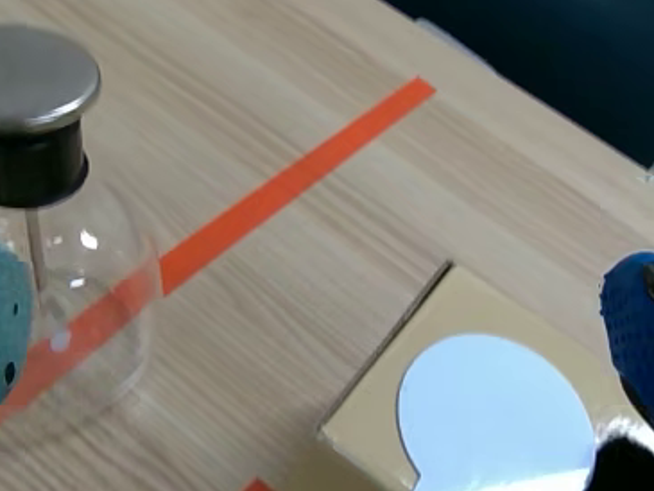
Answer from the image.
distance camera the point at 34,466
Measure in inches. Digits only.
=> 12.0
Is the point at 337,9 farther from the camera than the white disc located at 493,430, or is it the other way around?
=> point at 337,9
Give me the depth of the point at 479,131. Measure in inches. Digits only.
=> 20.0
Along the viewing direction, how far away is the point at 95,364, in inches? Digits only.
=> 11.3
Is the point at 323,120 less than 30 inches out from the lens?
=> yes
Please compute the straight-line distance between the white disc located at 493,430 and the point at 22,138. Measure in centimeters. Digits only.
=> 17.6
